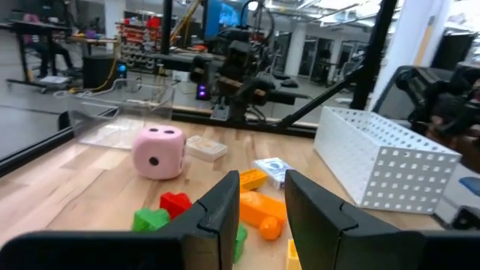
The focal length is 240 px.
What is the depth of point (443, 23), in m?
3.411
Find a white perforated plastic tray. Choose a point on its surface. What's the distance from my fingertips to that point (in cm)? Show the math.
Where the fingertips would meet: pixel (264, 180), depth: about 11.0 cm
White perforated plastic tray: pixel (392, 167), depth: about 40.0 cm
Forward = object depth - fingertip depth = 40.0 - 11.0 = 29.0 cm
Right of the fingertips: about 23.9 cm
Down from the fingertips: about 3.1 cm
Distance = sqrt(forward^2 + right^2 + down^2) = sqrt(29.0^2 + 23.9^2 + 3.1^2) = 37.7 cm
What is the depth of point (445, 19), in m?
3.400
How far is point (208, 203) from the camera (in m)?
0.073
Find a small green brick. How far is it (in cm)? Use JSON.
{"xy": [151, 220], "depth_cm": 29.0}
